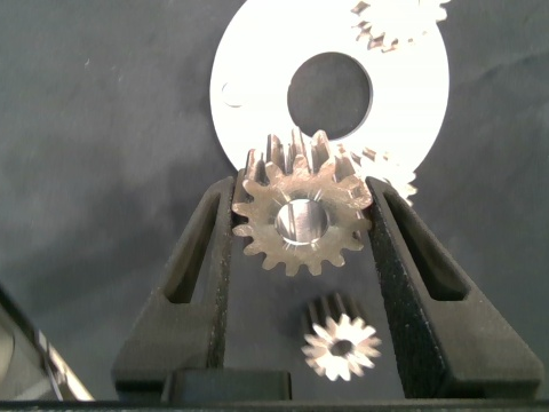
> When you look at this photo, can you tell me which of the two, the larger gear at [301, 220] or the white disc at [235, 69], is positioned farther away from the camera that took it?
The white disc.
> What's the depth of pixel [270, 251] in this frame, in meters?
0.113 meters.
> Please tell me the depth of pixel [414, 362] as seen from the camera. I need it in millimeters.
78 millimeters.
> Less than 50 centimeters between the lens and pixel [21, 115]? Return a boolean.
True
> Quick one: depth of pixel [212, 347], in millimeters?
69 millimeters.
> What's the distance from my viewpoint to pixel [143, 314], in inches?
2.8 inches.
